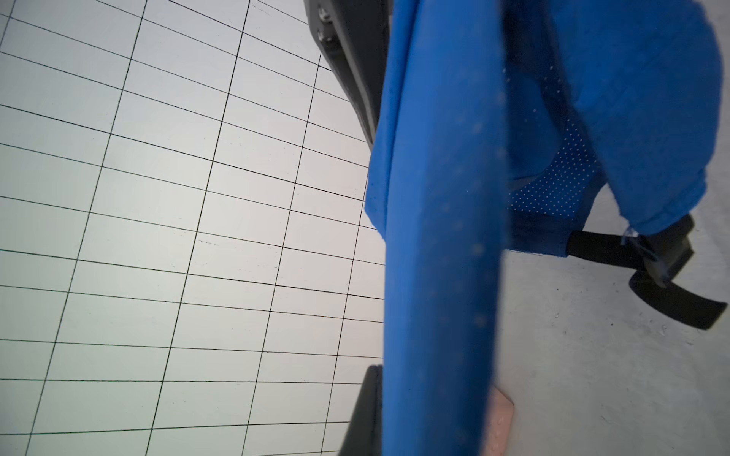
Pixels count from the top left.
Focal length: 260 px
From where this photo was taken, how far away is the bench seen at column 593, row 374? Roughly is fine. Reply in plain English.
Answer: The bench seen at column 593, row 374 appears at a camera distance of 9 inches.
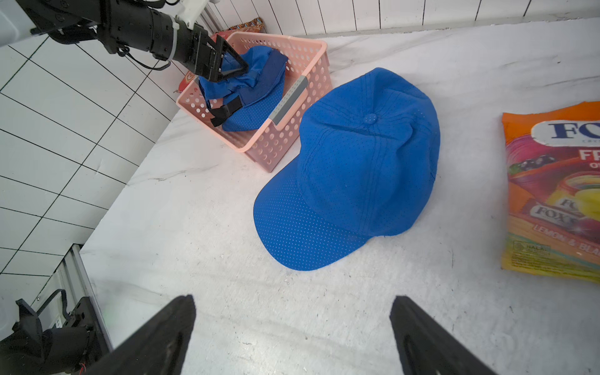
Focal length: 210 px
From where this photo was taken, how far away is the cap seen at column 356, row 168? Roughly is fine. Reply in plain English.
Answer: The cap seen at column 356, row 168 appears at a camera distance of 9 inches.
